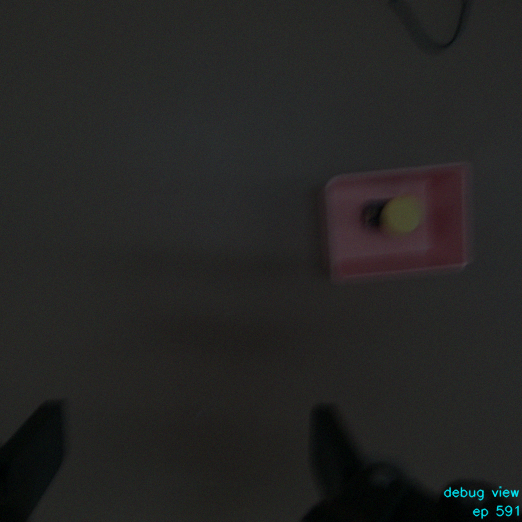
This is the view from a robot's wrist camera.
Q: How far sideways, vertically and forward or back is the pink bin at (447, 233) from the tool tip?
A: right: 0.272 meters; up: 0.057 meters; forward: 0.318 meters
